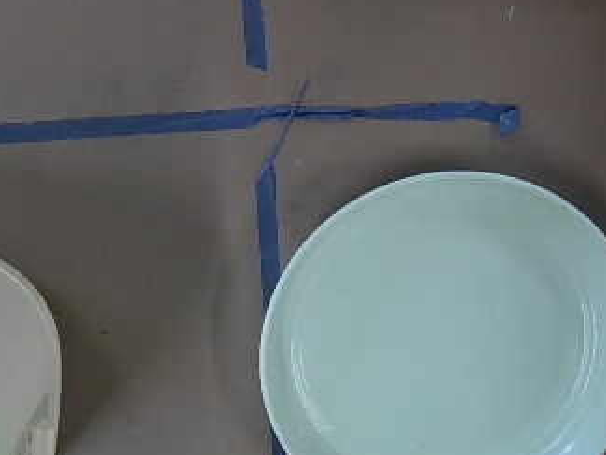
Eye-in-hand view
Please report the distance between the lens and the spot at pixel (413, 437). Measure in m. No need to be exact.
0.47 m

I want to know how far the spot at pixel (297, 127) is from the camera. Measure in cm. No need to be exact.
45 cm

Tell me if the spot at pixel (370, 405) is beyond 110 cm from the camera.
No

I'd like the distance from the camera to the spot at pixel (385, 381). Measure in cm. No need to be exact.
46 cm

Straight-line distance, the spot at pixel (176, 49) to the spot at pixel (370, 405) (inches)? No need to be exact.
8 in

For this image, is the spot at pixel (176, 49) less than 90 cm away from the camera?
Yes

